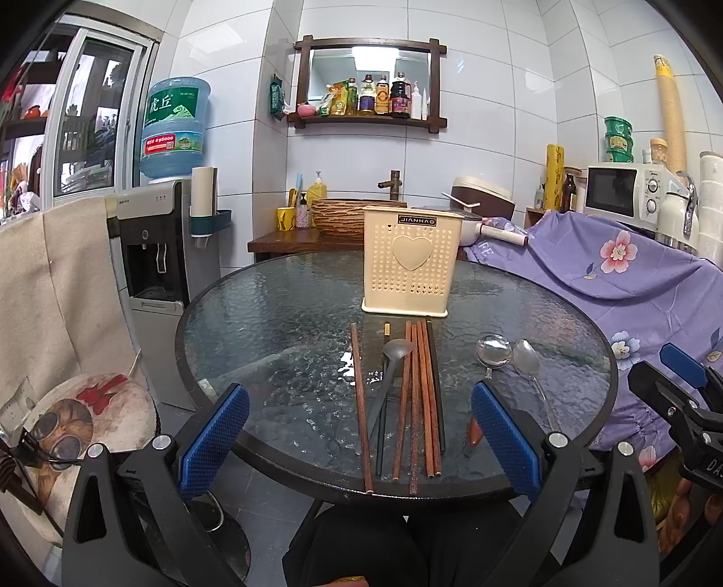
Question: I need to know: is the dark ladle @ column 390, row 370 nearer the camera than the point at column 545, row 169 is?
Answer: Yes

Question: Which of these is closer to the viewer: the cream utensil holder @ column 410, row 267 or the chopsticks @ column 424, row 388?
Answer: The chopsticks

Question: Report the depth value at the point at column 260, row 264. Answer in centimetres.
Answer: ~67.8 cm

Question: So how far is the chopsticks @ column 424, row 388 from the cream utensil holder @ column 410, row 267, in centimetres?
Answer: ~19.2 cm

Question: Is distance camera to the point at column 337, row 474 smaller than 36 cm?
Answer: Yes

